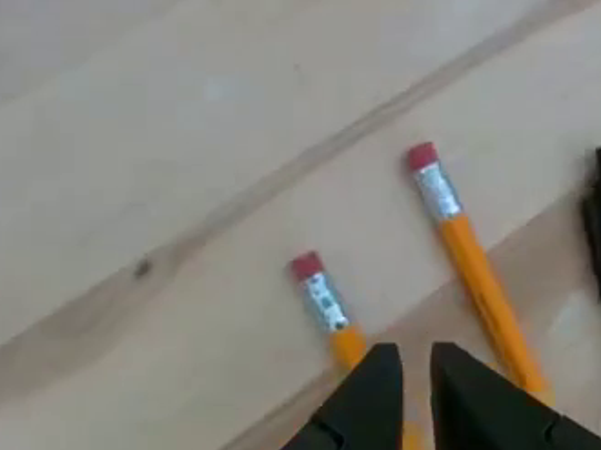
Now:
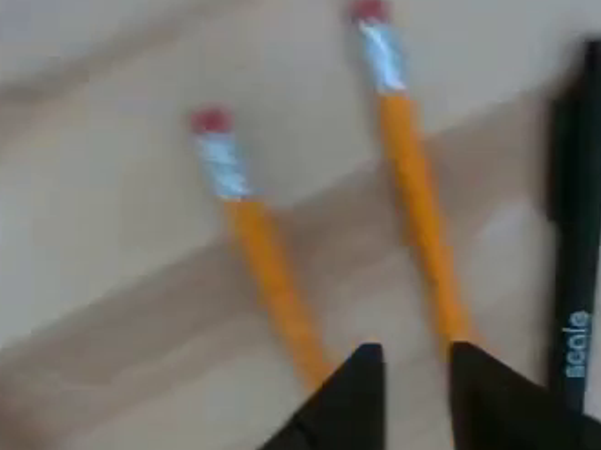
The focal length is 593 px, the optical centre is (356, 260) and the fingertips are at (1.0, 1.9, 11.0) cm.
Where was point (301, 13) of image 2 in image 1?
[367, 168]
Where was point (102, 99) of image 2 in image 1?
[219, 261]
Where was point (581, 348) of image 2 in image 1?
out of view
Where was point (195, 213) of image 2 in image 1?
[305, 350]
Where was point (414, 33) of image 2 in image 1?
[460, 167]
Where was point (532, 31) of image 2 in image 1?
[551, 151]
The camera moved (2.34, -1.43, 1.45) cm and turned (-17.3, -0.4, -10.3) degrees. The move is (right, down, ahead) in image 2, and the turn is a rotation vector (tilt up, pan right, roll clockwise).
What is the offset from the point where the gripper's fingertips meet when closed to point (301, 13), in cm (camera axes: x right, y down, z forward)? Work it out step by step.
Match in image 1: (367, 168)
Lens distortion: small
With the camera's turn undone = (367, 168) rotated by (17.3, 0.4, 10.3) degrees = (408, -25)
Disparity in x = 408 − 301 = 107 px
Pixels from centre = 408 − 356 = 52 px
Depth = (focal length × move right − pixels from centre × move ahead) / disparity = (593 × 2.34 − 52 × 1.45) / 107 = (1387.62 − 75.4) / 107 = 1312.22 / 107 = 12.3 cm
Right of the camera = (x − centre x) × depth / focal length = (301 − 356) × 12.3 / 593 = -1.1 cm
Down from the camera = (y − centre y) × depth / focal length = (13 − 260) × 12.3 / 593 = -5.1 cm
Offset = (right, down, depth) − fingertips = (-1.1, -5.1, 12.3) − (1.0, 1.9, 11.0) = (-2.1, -7.0, 1.3) cm
Would the fingertips close on that exact spot? no
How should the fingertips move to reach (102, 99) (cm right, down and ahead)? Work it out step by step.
Match in image 1: (219, 261)
Lens distortion: small
With the camera's turn undone = (219, 261) rotated by (17.3, 0.4, 10.3) degrees = (235, 51)
Disparity in x = 235 − 102 = 133 px
Pixels from centre = 235 − 356 = -121 px
Depth = (focal length × move right − pixels from centre × move ahead) / disparity = (593 × 2.34 − (-121) × 1.45) / 133 = (1387.62 − (-175.45)) / 133 = 1563.07 / 133 = 11.8 cm
Right of the camera = (x − centre x) × depth / focal length = (102 − 356) × 11.8 / 593 = -5.1 cm
Down from the camera = (y − centre y) × depth / focal length = (99 − 260) × 11.8 / 593 = -3.2 cm
Offset = (right, down, depth) − fingertips = (-5.1, -3.2, 11.8) − (1.0, 1.9, 11.0) = (-6.1, -5.1, 0.8) cm
Would the fingertips close on that exact spot? no
